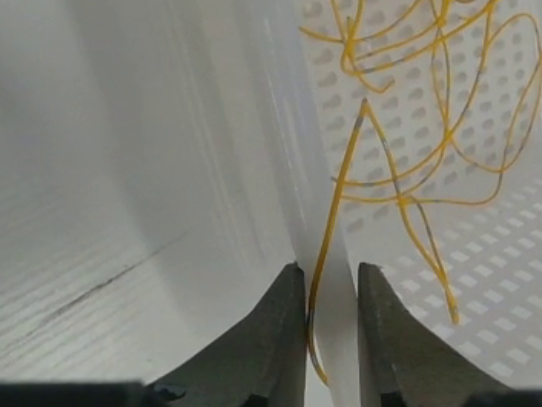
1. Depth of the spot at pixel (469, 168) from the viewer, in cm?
approx. 30.1 centimeters
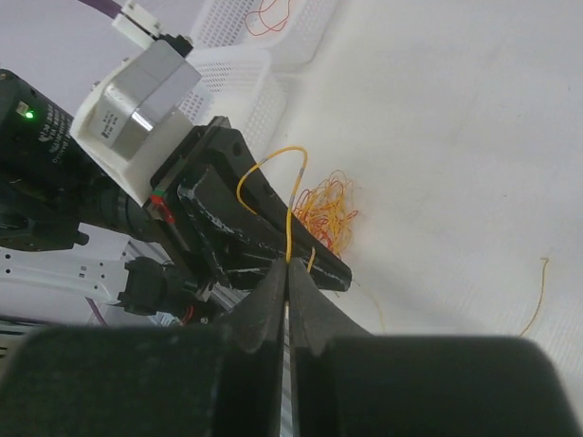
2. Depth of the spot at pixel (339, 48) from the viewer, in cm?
approx. 66.2 centimeters
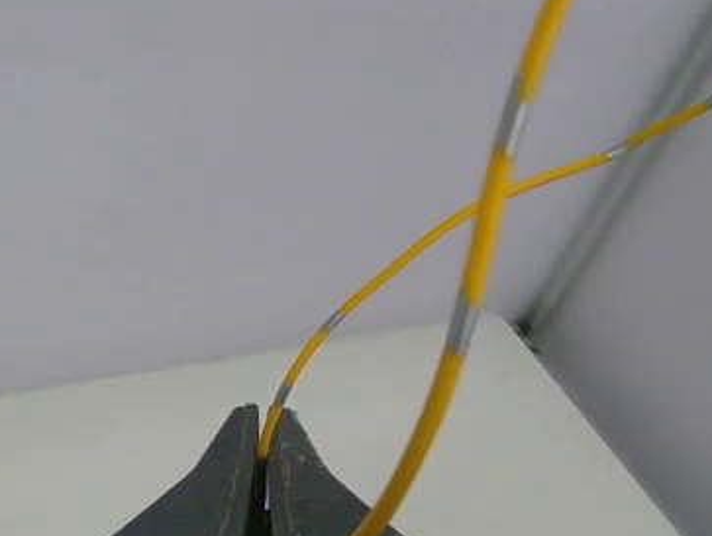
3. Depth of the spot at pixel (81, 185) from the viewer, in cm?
approx. 60.3 centimeters
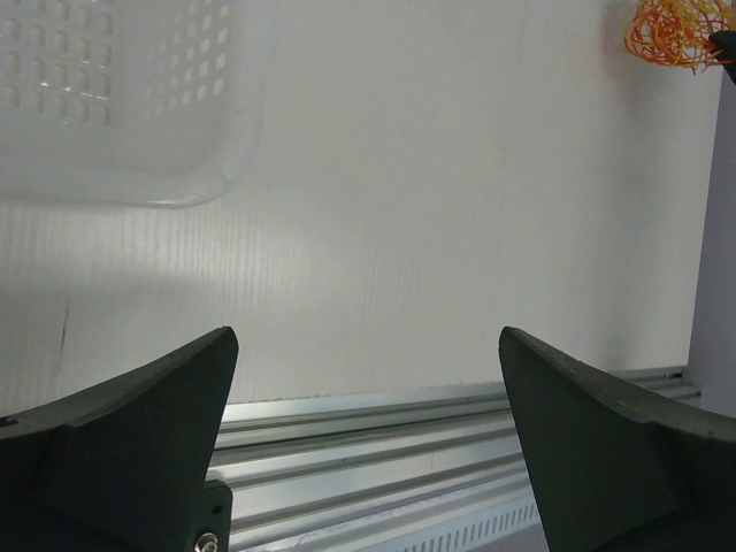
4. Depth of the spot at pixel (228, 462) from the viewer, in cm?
approx. 29.8 centimeters
